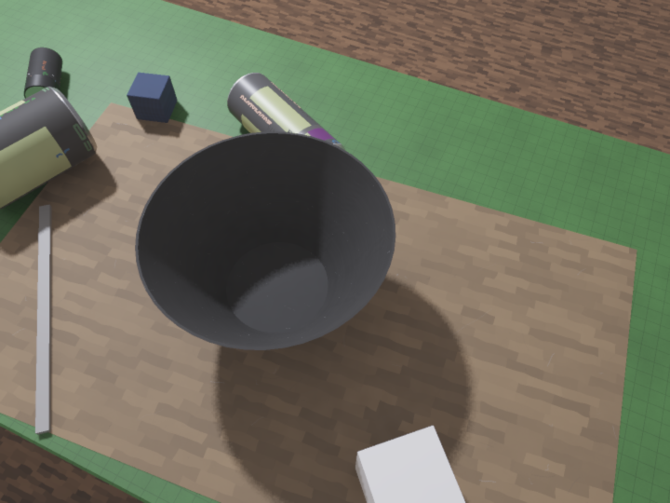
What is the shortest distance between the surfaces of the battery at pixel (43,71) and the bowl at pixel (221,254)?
10.0 inches.

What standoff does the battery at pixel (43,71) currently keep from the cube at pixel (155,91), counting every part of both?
3.4 inches.

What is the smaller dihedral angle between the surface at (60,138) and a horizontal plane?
61 degrees.

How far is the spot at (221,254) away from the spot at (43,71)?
12.2 inches.

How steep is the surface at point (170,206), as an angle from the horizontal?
64 degrees.

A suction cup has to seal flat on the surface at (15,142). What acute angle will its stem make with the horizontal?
52 degrees.

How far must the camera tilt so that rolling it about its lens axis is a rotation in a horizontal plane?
31 degrees.

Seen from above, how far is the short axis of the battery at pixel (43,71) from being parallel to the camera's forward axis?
81 degrees.

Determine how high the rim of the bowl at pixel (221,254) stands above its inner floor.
3.6 inches.

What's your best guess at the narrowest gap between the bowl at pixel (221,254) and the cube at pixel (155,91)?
6.2 inches.

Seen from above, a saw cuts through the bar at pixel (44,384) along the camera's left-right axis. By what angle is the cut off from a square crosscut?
14 degrees.

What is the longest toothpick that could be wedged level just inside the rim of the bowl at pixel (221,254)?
7.4 inches.

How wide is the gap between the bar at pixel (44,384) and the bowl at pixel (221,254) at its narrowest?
5.2 inches.

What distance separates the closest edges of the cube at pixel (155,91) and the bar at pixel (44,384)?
5.2 inches.

